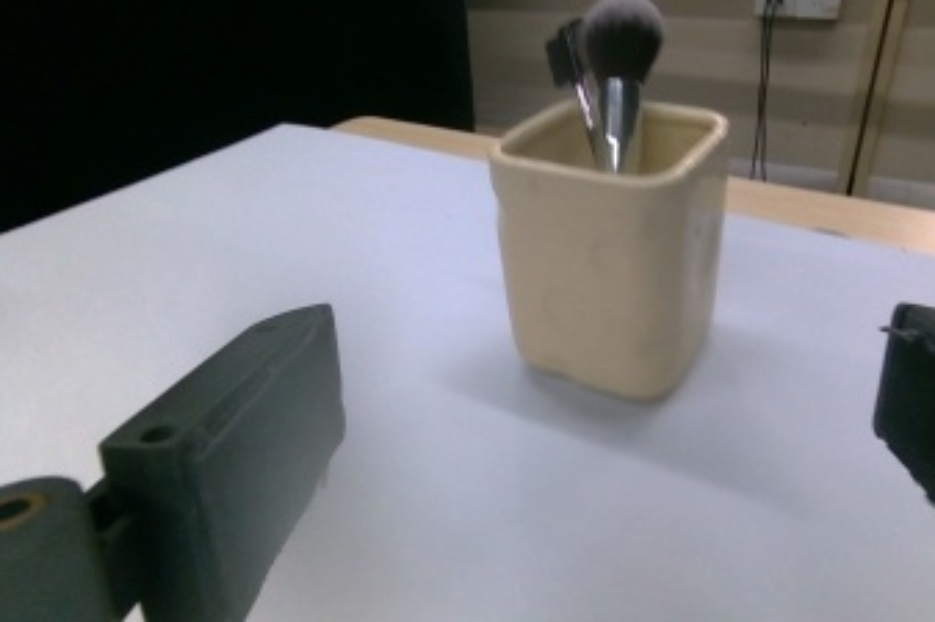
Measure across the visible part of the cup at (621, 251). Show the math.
Physical size ≈ 9.2 cm
Endpoints: (502, 251), (717, 251)
Size in pixels = 717 − 502 = 215 px
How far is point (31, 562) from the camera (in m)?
0.048
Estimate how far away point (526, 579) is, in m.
0.204
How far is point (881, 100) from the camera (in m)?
1.298
